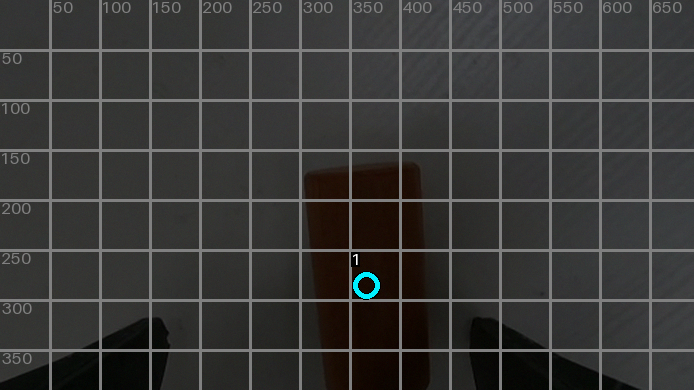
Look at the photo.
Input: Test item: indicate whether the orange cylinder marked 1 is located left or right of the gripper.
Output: right
